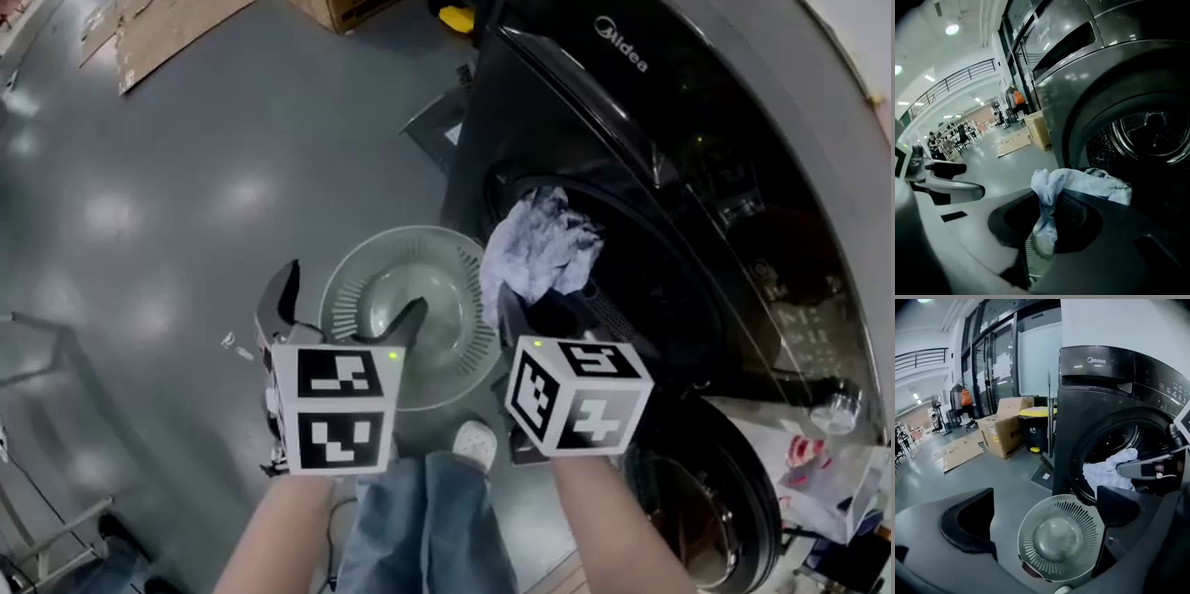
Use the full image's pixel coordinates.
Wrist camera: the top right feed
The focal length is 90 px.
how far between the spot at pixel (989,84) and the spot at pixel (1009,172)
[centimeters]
I get 468.4 cm.

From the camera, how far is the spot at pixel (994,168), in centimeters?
122.6 cm.

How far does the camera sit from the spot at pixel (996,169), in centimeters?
The depth is 119.7 cm.

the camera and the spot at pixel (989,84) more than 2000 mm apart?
Yes.

